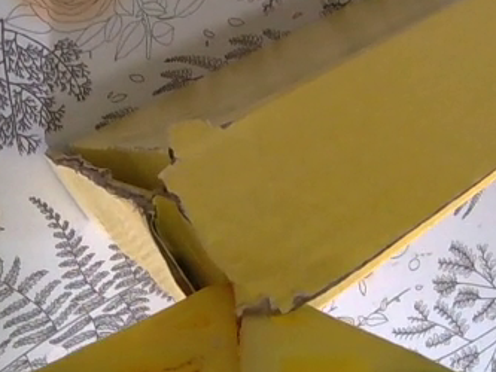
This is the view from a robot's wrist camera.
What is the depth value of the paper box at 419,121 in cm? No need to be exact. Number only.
10
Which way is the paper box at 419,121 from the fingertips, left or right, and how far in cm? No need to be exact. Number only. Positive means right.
+3
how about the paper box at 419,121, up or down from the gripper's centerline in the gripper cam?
up
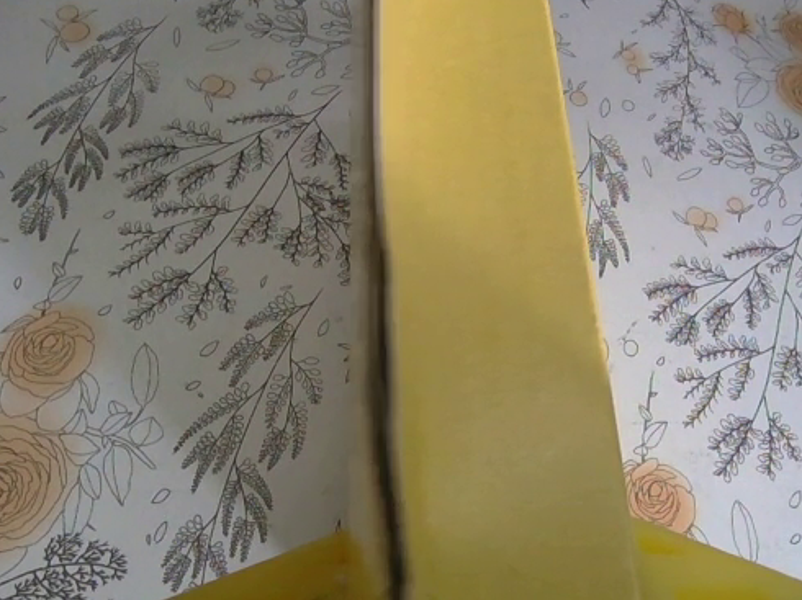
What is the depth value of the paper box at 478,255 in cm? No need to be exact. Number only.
7
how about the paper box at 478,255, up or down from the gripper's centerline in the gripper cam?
up
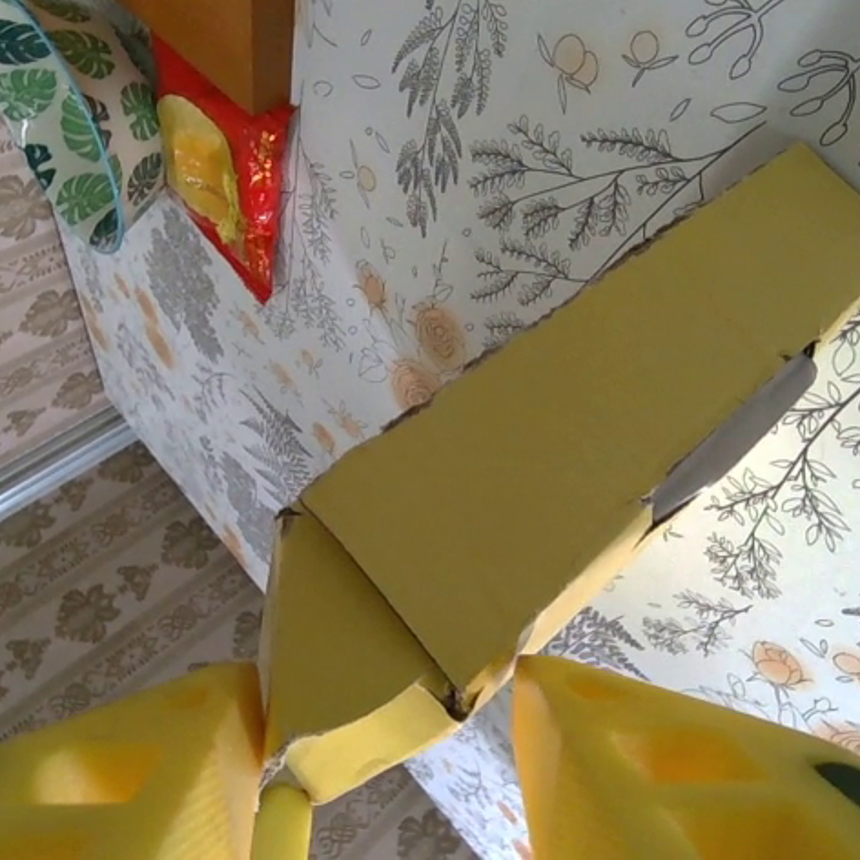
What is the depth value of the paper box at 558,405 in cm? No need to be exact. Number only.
10
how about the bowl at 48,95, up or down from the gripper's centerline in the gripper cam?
up
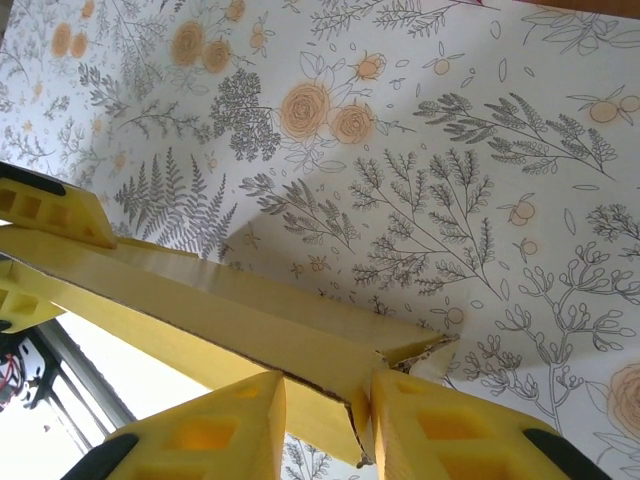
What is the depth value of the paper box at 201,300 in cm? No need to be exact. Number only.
14
